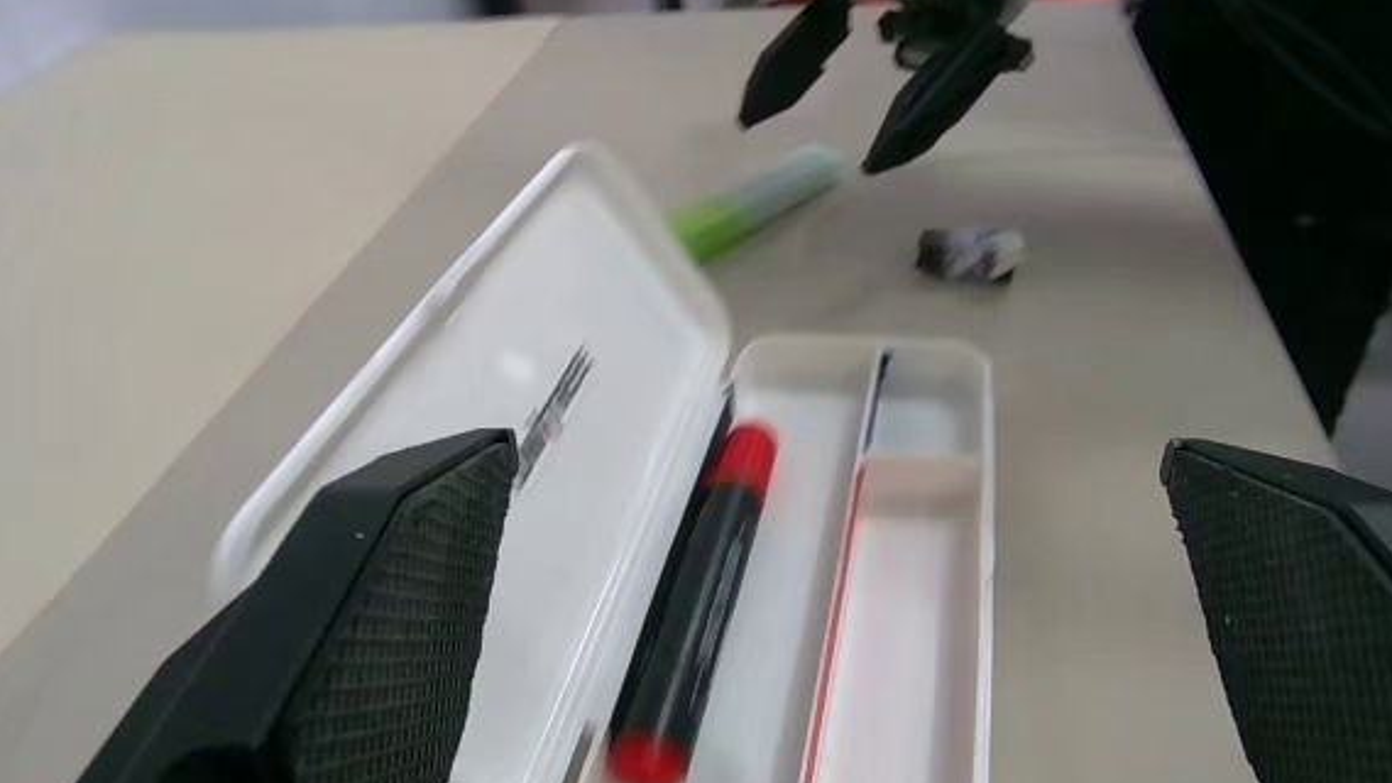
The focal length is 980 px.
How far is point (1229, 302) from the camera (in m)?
0.336
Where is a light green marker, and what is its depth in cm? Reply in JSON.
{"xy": [725, 218], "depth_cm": 39.9}
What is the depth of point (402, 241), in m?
0.432
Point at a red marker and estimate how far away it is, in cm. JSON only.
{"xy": [656, 740], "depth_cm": 19.6}
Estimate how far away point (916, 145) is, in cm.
33.6
